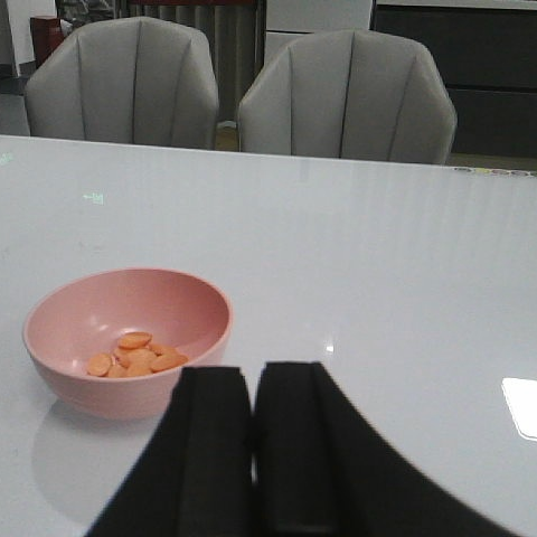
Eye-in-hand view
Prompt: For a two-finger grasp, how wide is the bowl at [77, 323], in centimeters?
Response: about 12.3 centimeters

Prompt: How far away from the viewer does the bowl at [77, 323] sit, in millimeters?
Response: about 398 millimeters

